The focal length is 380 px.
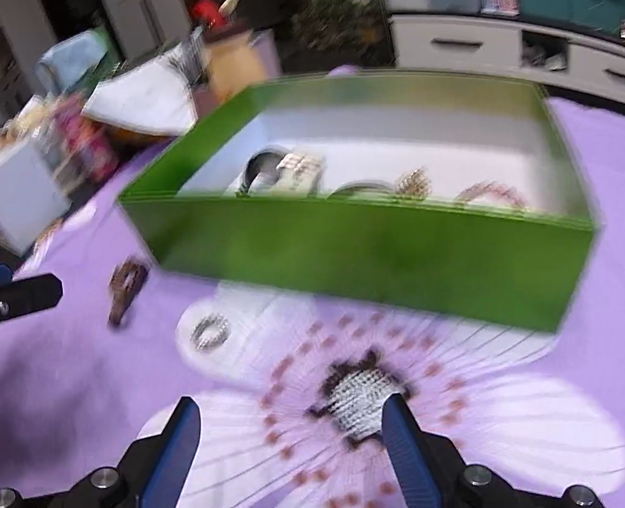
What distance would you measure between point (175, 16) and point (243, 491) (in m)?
2.937

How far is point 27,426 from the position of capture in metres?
0.187

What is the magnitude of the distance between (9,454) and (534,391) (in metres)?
0.330

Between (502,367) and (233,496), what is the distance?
0.145 meters

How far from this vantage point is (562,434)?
0.132 metres

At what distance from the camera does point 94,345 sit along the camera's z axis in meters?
0.232

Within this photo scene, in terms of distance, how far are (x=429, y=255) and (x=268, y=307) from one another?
0.104 meters

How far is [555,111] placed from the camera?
0.378 m

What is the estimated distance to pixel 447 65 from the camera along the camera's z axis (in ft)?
5.162

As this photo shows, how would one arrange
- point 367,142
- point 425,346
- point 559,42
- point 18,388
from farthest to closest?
point 559,42 > point 367,142 > point 18,388 > point 425,346

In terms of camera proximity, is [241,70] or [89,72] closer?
[241,70]

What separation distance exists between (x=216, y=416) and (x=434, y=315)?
0.129 metres

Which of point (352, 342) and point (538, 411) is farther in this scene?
point (352, 342)

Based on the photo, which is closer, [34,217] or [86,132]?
[34,217]

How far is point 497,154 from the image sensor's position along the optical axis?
0.307 meters

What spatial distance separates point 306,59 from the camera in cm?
168.4

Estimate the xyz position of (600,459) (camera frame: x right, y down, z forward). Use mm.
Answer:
(137, 87, 117)

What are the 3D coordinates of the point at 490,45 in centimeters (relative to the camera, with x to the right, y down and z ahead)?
(81.4, -98.3, 139.9)

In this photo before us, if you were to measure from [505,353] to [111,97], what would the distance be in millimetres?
563

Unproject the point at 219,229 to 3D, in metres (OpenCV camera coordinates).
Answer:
(-0.053, -0.015, 0.213)

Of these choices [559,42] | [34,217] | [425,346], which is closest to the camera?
[425,346]

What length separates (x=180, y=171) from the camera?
0.285m

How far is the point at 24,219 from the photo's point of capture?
1.252 ft
